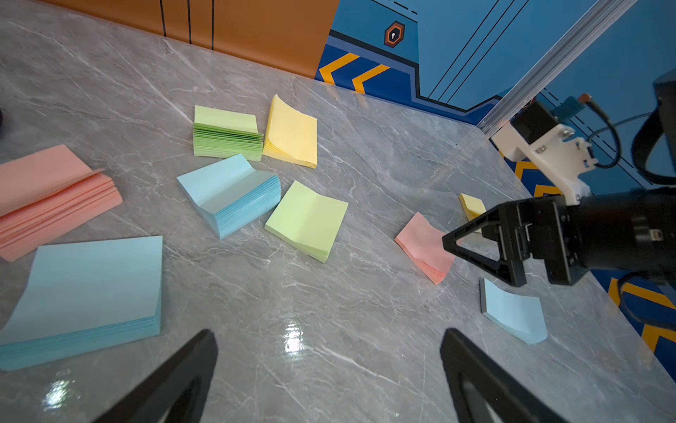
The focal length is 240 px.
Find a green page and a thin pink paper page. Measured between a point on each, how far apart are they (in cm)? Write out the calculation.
Green page: at (210, 116), depth ≈ 30.6 cm
Thin pink paper page: at (419, 235), depth ≈ 34.6 cm
Difference across the image ≈ 32.1 cm
Depth difference = 34.6 - 30.6 = 4.0 cm
Straight-line distance = √(difference across the image² + depth difference²) = √(32.1² + 4.0²) = 32.3 cm
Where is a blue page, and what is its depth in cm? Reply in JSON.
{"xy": [95, 284], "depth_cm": 17.3}
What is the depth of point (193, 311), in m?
0.20
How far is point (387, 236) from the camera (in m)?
0.33
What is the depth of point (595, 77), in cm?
56.3
